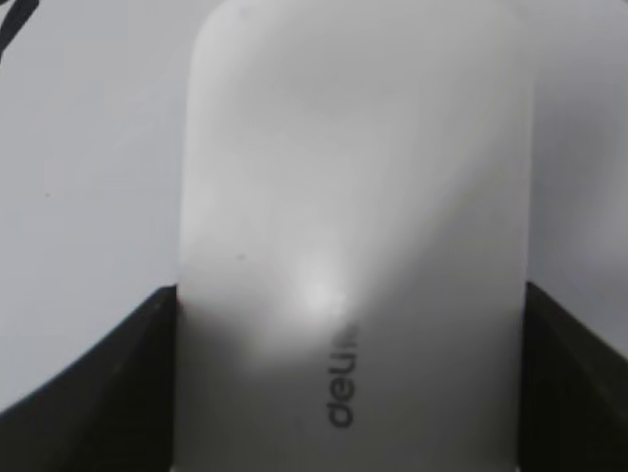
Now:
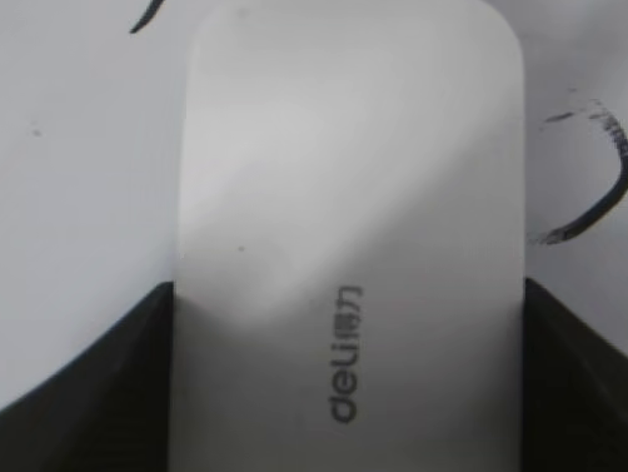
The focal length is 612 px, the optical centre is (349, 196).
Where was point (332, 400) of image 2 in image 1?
moved
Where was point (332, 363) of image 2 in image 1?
moved
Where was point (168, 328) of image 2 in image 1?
on the gripper
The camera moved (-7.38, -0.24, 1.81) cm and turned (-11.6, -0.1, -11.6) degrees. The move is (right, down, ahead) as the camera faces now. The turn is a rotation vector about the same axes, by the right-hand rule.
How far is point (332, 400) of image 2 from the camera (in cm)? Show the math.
Match in image 1: it moved, so can't triangulate
Estimated depth ≈ 9.9 cm
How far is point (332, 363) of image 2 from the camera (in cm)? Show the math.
Match in image 1: it moved, so can't triangulate
Estimated depth ≈ 10.0 cm
